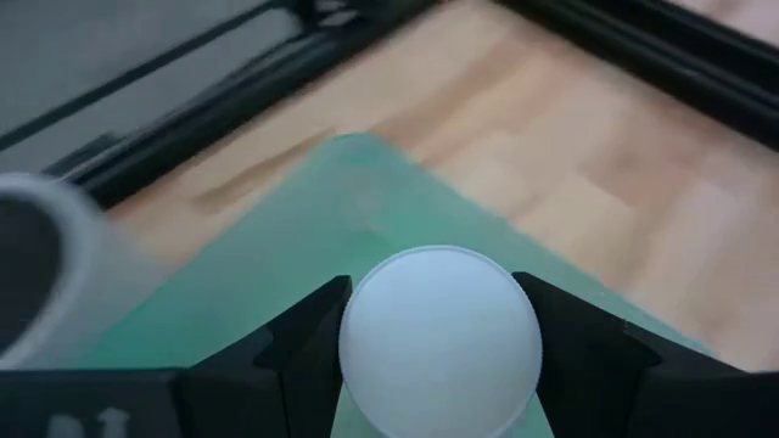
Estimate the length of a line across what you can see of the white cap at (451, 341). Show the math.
True size ≈ 4.4 cm
Edges: (340, 341), (541, 341)
Apparent size = 541 - 340 = 201 px
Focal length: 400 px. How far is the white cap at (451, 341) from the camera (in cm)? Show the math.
Distance from the camera = focal length · true size / apparent size = 400 · 4.4 / 201 = 8.8 cm
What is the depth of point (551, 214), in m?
0.24
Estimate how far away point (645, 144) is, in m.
0.27
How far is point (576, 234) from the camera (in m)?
0.23
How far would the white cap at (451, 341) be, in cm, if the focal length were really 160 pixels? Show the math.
Distance from the camera = focal length · true size / apparent size = 160 · 4.4 / 201 = 3.5 cm
